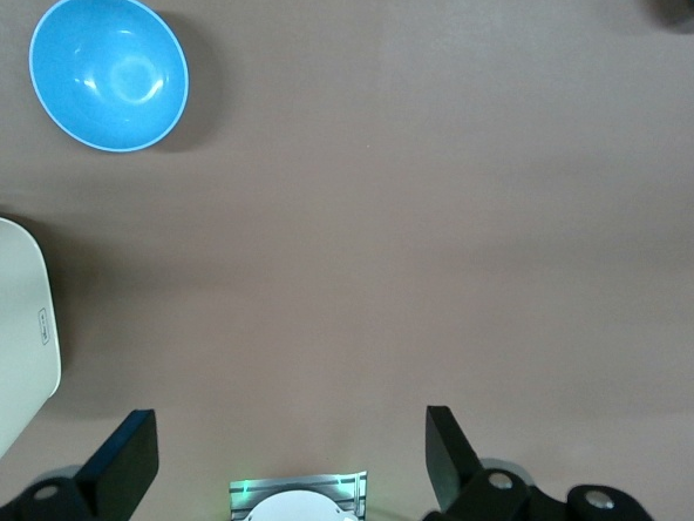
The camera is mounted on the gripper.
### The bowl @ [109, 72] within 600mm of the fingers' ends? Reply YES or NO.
YES

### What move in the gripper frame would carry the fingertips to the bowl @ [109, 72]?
left by 199mm / up by 206mm / forward by 296mm

